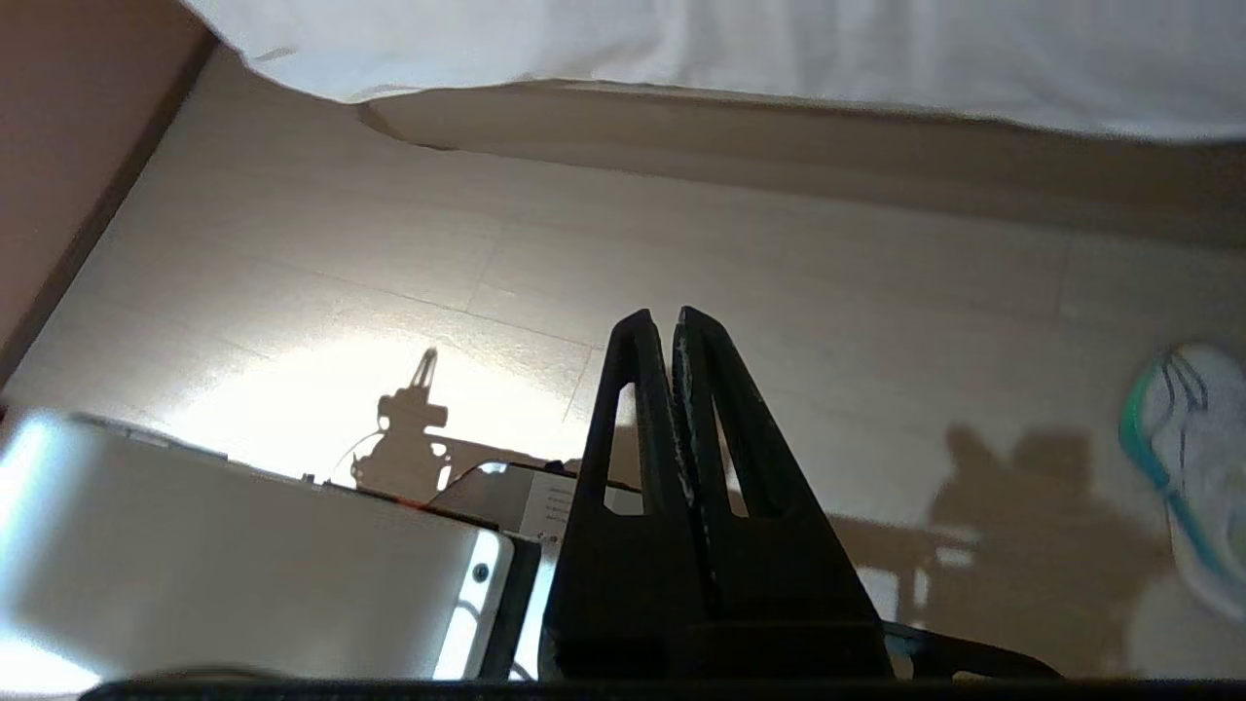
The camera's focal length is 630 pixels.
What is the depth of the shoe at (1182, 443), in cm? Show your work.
Real span: about 26.1 cm
Endpoints: (1182, 344), (1182, 578)
Span in the image = 578 - 344 = 234 px
Depth = focal length * real span / span in the image = 630 * 26.1 / 234 = 70.3 cm
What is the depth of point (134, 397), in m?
1.350
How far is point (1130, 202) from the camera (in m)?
0.721
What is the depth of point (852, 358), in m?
0.846
